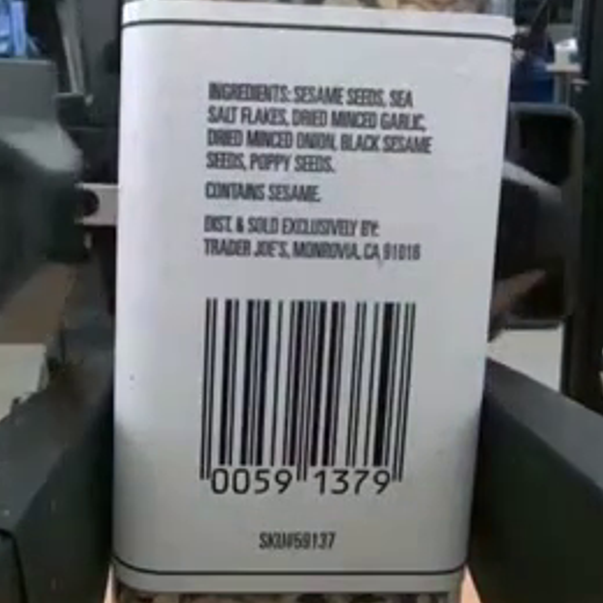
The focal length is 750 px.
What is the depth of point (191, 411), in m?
0.08
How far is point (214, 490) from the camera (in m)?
0.08
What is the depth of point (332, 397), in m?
0.08
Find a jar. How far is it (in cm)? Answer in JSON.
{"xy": [321, 22], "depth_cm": 8.0}
